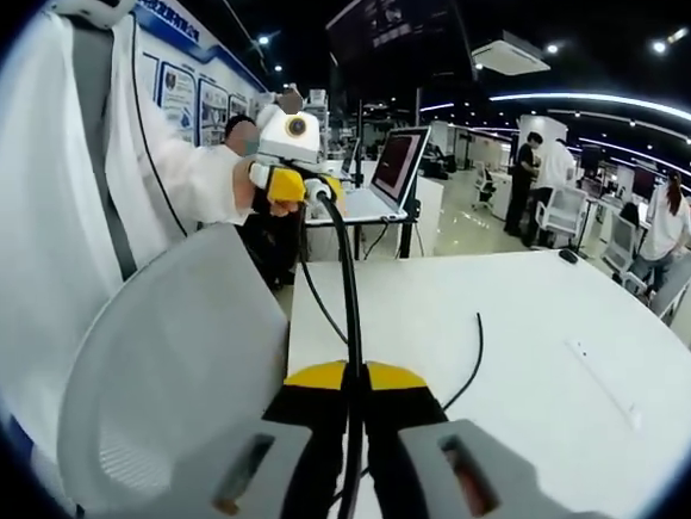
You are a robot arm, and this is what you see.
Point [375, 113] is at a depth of 447 centimeters.
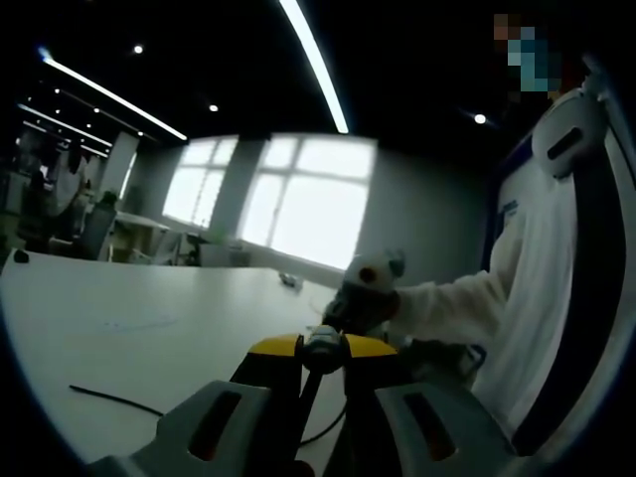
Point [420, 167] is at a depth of 230 centimeters.
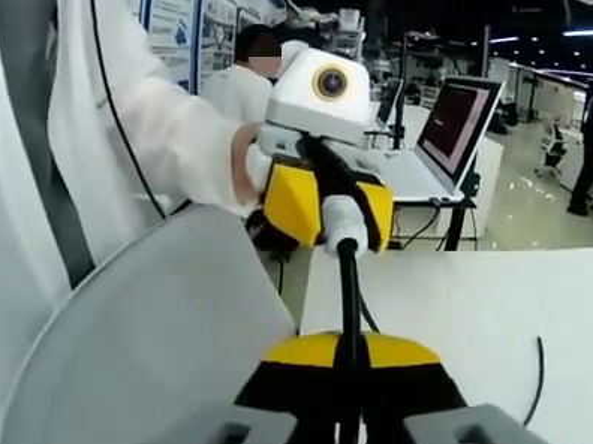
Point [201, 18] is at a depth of 210 centimeters.
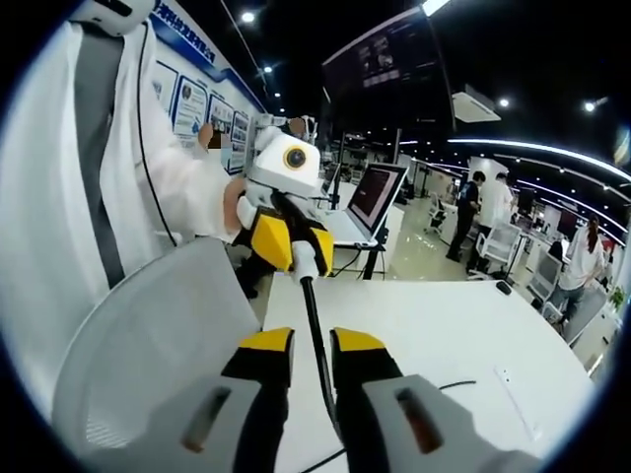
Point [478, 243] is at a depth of 220 centimeters.
